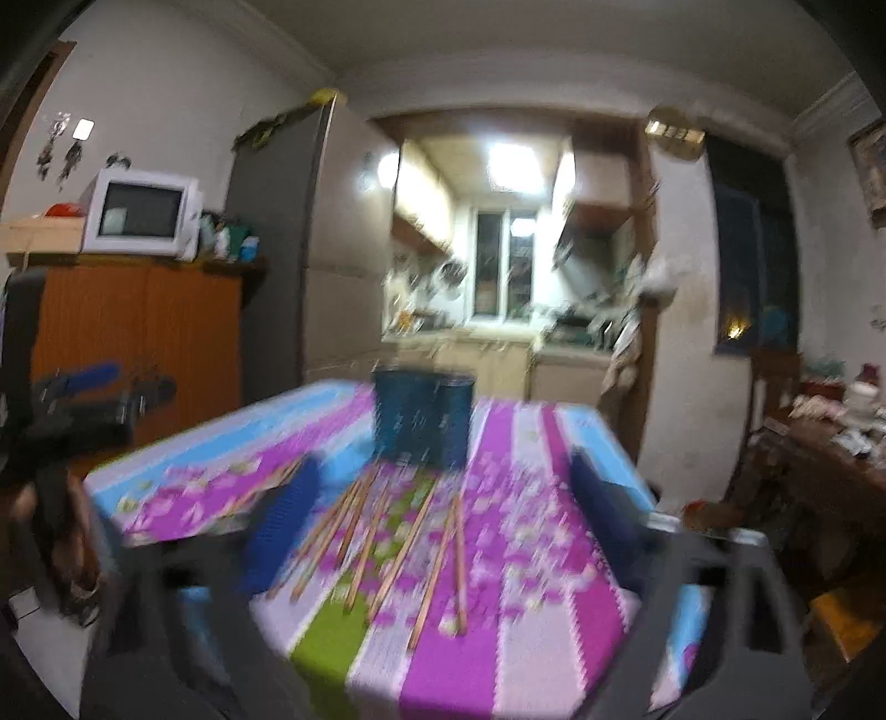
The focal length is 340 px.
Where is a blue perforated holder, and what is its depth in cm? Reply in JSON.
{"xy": [424, 424], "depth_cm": 45.7}
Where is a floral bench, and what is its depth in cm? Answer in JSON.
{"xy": [532, 626], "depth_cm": 19.9}
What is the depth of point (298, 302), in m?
1.071
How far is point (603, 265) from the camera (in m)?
2.208
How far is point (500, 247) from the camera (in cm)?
373.5
